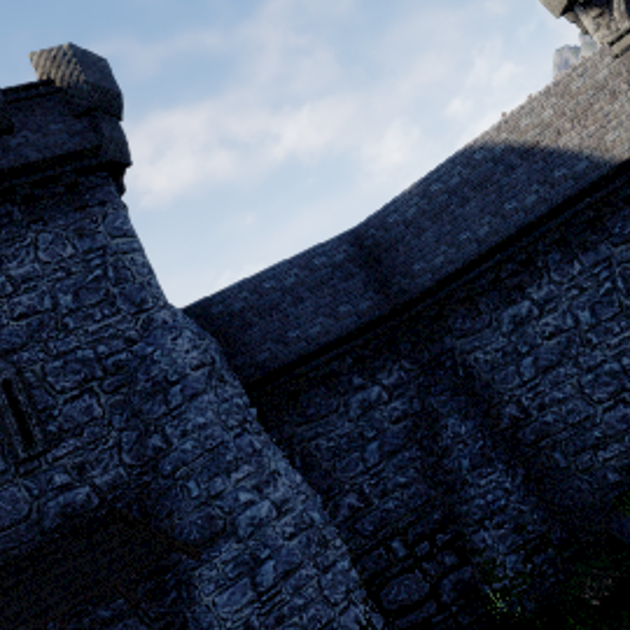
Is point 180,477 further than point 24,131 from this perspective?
No

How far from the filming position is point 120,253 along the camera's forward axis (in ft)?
59.2

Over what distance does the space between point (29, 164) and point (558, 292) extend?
13003 mm

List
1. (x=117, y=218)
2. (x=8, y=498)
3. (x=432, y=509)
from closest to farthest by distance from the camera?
(x=8, y=498) → (x=117, y=218) → (x=432, y=509)

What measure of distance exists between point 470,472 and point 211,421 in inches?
266

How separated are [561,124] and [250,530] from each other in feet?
37.3

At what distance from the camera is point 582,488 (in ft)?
61.5

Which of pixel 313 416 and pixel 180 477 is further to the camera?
pixel 313 416

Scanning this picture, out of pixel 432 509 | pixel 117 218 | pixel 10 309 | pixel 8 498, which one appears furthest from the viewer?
pixel 432 509

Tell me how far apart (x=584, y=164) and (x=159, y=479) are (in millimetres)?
11771

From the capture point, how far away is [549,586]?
18074 mm

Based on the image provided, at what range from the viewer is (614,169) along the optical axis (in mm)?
16381

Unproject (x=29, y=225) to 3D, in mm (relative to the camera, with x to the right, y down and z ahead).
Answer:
(-6492, -2194, 17630)

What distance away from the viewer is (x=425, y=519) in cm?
1985

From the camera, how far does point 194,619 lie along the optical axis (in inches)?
621

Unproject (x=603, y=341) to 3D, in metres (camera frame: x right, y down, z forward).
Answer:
(7.01, 0.57, 17.77)

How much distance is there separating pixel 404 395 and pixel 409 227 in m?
4.53

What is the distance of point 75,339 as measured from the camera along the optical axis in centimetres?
1716

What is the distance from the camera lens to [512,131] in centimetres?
1767

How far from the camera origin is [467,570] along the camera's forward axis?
19.6 metres

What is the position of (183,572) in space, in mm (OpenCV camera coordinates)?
(-2546, 5003, 16084)

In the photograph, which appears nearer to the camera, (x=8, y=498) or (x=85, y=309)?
(x=8, y=498)

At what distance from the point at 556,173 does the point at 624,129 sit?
1.86 metres
